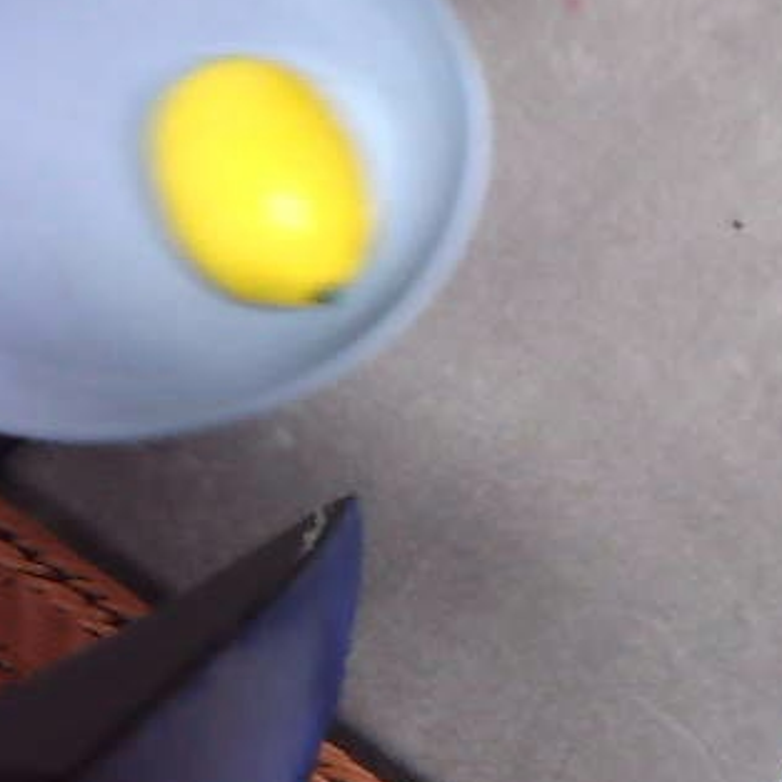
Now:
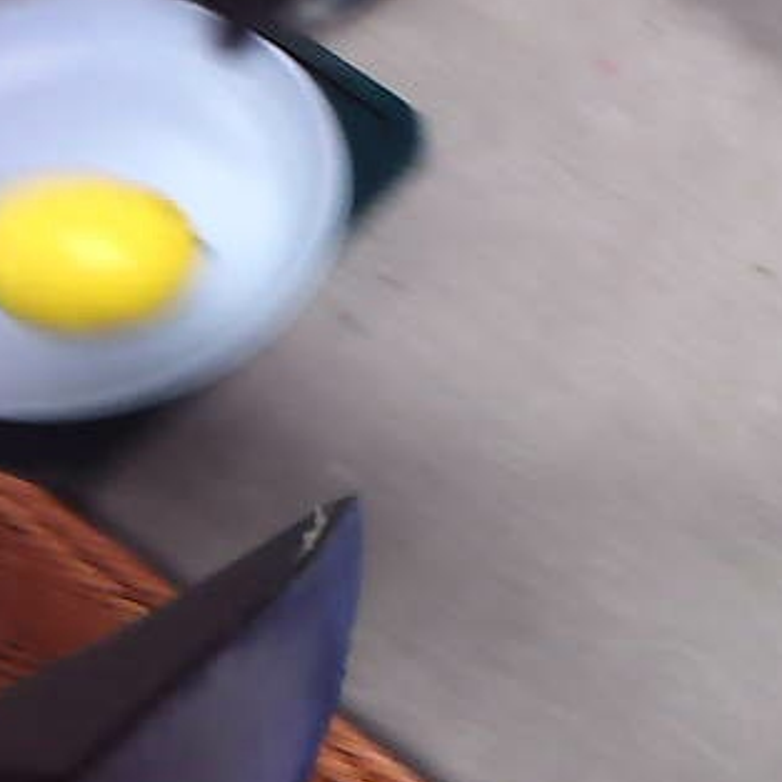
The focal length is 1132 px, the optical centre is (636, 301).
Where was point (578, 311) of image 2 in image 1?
[538, 265]
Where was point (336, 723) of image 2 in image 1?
on the gripper
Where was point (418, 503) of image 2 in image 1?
[367, 469]
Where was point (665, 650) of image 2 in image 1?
[626, 622]
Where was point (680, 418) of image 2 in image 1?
[644, 378]
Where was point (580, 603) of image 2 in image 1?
[538, 573]
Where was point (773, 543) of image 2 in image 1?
[739, 509]
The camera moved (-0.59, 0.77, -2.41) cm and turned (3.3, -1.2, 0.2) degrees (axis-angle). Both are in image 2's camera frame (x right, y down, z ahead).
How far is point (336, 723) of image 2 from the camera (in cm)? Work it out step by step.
Same point in image 1: it moves with the camera, so can't triangulate
Depth by eye ~ 8.2 cm
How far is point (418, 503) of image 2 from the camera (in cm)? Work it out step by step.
Same point in image 1: (367, 469)
Lens distortion: small
Corrected for the turn = (367, 469) rotated by (-3.3, 1.2, -0.2) degrees = (390, 536)
Parallax in y = 536 - 503 = 33 px
Pixels from centre = 536 - 301 = 235 px
Depth = (focal length * move down - pixels from centre * move ahead) / parallax = (1132 * 0.77 - 235 * (-2.41)) / 33 = (871.64 - (-566.35)) / 33 = 1437.99 / 33 = 43.6 cm
